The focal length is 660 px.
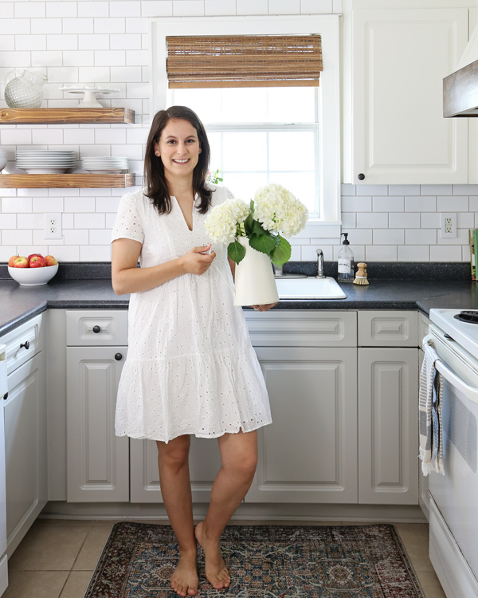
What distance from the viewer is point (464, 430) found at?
1.95m

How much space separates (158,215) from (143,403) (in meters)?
0.65

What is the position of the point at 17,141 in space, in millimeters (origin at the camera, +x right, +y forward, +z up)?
(-1151, 3428, 819)

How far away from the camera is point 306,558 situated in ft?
8.60

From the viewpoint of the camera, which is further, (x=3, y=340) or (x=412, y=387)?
(x=412, y=387)

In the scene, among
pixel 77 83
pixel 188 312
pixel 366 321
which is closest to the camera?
pixel 188 312

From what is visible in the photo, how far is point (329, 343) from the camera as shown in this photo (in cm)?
279

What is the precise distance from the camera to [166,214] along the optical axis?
2271 mm

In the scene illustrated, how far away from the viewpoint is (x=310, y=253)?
3.46 meters

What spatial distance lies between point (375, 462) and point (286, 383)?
1.70 feet

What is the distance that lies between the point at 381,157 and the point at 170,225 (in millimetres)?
1248

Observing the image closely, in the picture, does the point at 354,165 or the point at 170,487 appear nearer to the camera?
the point at 170,487

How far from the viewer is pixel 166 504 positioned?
2445mm

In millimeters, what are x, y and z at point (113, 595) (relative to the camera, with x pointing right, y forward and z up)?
(-455, 2391, -1074)

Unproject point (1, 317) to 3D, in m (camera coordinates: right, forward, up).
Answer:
(-0.88, 2.44, -0.07)

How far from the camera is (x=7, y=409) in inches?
94.1

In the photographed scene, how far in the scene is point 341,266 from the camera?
10.8ft

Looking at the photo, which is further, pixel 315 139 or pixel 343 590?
pixel 315 139

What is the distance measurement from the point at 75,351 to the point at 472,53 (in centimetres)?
190

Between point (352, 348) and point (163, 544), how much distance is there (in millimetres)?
1135

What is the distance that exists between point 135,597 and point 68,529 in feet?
2.14

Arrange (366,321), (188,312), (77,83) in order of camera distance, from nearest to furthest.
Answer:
(188,312) → (366,321) → (77,83)

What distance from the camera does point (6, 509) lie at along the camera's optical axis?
2373 mm
